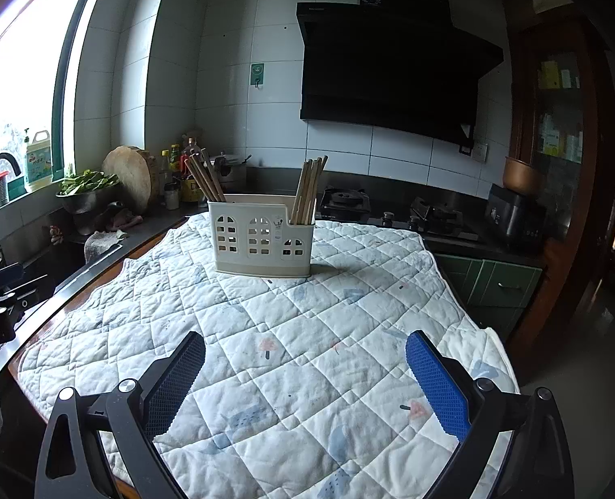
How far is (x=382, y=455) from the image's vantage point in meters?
0.17

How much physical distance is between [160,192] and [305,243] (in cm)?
79.4

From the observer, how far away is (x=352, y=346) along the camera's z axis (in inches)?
12.68

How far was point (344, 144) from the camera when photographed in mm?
1187

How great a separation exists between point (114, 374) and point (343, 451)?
29.1cm

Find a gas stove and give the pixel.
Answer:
[409,217]

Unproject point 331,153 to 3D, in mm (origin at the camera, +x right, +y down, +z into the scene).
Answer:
(126, -496, 1217)

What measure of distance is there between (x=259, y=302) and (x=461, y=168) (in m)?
1.30

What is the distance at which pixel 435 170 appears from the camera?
3.825 feet

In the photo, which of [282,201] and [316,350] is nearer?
[316,350]

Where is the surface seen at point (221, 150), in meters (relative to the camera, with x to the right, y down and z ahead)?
(-0.474, -0.561, 1.267)

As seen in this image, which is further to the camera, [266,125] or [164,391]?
[266,125]

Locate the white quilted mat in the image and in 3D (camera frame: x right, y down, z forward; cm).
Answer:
[305,332], at (-0.3, 11.8, 34.1)

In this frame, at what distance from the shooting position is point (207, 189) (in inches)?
15.60

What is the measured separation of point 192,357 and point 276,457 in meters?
0.17

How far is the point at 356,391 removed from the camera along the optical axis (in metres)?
0.25

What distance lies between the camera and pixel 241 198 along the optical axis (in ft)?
1.53

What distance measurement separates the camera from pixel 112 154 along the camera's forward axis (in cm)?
74.3

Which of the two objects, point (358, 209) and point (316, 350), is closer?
point (316, 350)

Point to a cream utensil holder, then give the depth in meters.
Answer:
(261, 241), 0.444 meters
